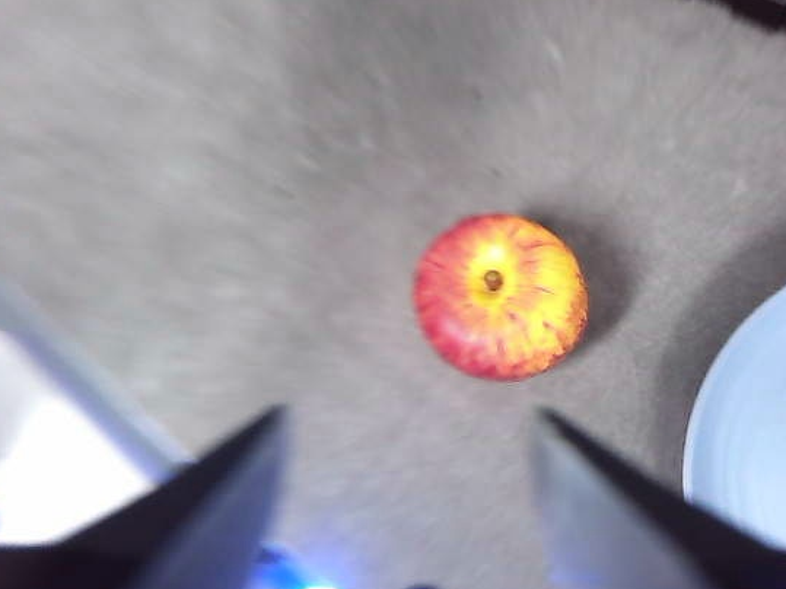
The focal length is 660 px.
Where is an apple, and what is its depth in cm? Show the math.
Location: (499, 298)
Opposite edges: (413, 296), (588, 296)
Size in the image = 588 − 413 = 175 px
Real size ≈ 7.2 cm
Distance from the camera = focal length × real size / size in the image = 660 × 7.2 / 175 = 27.2 cm
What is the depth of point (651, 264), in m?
0.31
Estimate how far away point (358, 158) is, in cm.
36.4
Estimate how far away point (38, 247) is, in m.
0.43
